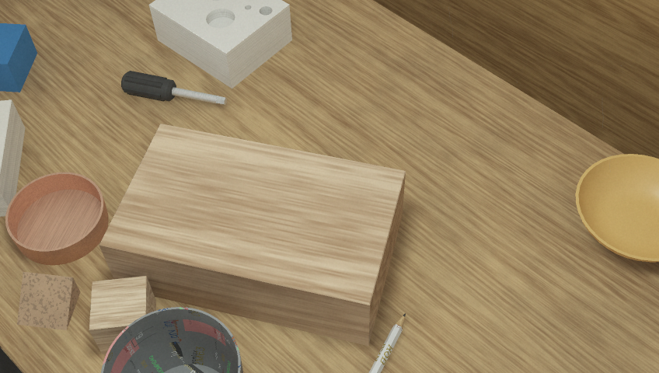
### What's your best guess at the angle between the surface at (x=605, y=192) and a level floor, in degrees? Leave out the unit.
33

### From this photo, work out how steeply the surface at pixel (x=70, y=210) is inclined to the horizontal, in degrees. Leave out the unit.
0

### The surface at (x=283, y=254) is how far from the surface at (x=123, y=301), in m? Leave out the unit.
0.151

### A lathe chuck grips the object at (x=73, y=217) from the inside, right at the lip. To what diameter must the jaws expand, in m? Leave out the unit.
0.093

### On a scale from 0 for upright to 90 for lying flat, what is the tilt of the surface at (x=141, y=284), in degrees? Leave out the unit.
90

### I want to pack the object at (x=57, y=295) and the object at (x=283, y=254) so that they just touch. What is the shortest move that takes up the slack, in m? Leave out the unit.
0.037

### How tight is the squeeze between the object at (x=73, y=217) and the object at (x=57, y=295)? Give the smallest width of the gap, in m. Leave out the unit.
0.024

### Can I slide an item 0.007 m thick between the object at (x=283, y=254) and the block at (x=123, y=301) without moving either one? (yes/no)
No

